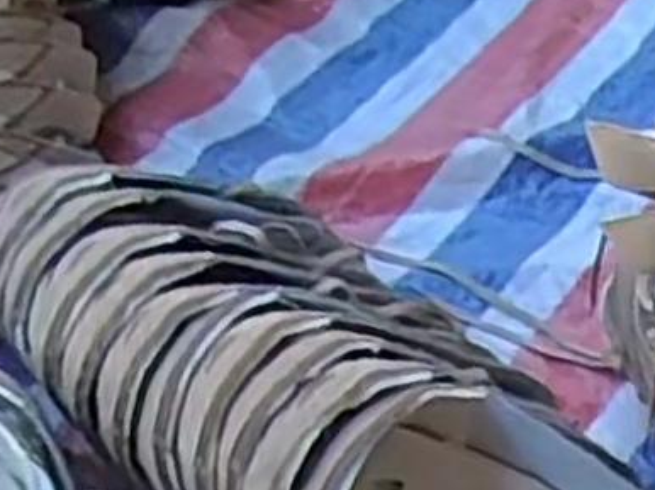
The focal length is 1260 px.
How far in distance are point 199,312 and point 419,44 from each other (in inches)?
20.16

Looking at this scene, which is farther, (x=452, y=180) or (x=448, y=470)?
(x=452, y=180)

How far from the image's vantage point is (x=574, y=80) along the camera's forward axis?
3.821 ft

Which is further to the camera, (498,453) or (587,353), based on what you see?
(587,353)

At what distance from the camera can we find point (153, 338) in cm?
84.5

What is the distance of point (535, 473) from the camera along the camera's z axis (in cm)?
81.8

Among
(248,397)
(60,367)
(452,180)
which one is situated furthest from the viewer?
(452,180)

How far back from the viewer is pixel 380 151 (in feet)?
3.686

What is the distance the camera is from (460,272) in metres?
1.055

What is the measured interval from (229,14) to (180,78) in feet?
0.300

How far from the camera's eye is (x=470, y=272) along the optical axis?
105.5cm

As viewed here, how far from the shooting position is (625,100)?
116.4cm

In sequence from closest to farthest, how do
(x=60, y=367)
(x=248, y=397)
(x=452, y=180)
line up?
(x=248, y=397)
(x=60, y=367)
(x=452, y=180)

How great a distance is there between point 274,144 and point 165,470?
1.457ft

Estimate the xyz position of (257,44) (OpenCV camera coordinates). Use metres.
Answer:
(-0.069, -0.200, 1.283)

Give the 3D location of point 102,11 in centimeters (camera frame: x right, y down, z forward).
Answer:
(-23.0, -24.1, 133.9)

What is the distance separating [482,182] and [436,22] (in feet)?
0.800

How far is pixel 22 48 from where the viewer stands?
116.0 centimetres

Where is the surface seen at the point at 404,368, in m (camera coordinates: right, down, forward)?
(0.047, 0.075, 0.762)

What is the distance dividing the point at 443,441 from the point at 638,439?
18.1 centimetres

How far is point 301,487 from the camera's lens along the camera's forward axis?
74.9 cm

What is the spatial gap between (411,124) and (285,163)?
0.118m
